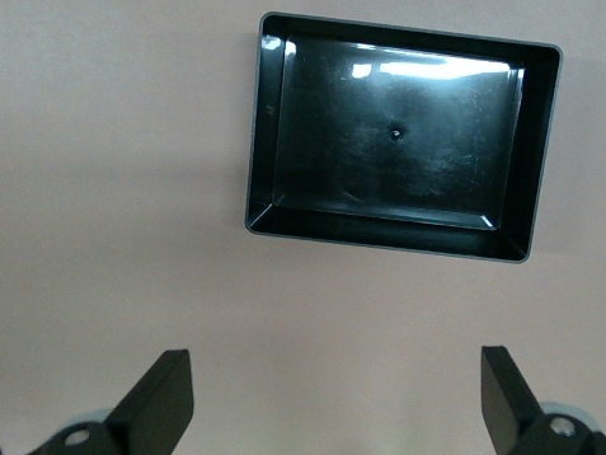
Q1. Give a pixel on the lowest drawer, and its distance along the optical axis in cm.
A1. No lowest drawer visible.

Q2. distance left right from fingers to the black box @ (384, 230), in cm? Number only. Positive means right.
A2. 3

